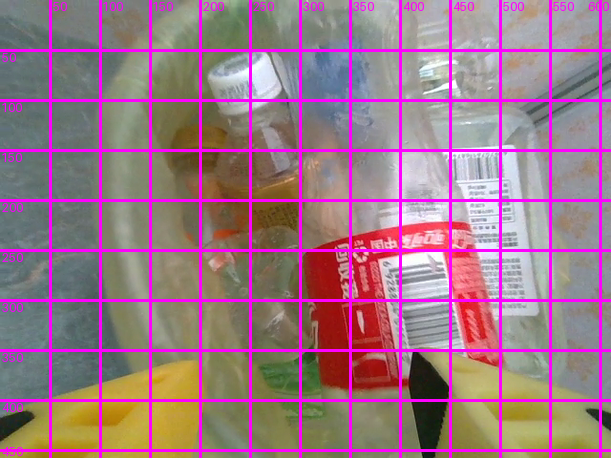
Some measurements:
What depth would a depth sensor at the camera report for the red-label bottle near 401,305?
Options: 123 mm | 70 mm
123 mm
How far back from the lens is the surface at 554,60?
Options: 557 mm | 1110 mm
557 mm
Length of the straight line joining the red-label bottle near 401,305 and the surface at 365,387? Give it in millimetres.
29 mm.
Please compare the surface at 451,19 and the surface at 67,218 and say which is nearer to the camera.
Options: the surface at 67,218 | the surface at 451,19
the surface at 67,218
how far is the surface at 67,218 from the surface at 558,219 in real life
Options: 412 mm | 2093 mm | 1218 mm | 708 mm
708 mm
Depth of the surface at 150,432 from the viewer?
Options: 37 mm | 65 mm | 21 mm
65 mm
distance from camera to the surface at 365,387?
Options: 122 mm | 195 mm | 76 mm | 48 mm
122 mm
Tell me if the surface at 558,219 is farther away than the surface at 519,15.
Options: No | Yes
Yes
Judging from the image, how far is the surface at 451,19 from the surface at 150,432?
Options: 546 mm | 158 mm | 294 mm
546 mm
